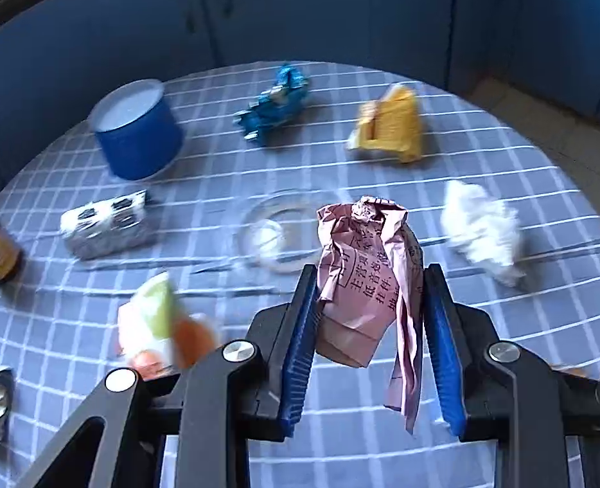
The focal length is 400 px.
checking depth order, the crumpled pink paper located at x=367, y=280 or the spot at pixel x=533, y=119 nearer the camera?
The crumpled pink paper located at x=367, y=280.
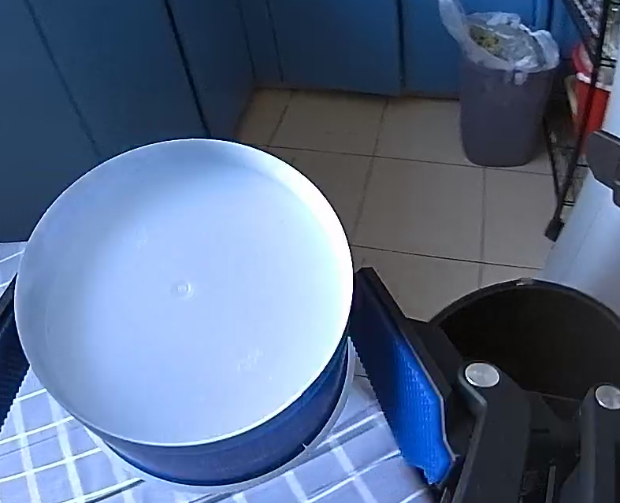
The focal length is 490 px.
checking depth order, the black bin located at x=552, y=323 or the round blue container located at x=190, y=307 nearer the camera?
The round blue container.
